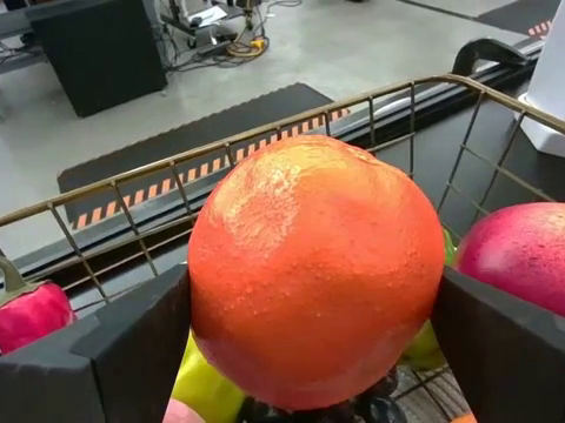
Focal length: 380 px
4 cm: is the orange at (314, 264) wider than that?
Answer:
Yep
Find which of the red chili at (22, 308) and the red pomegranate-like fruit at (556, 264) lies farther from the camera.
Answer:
The red chili
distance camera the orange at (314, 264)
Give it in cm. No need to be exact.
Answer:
About 8 cm
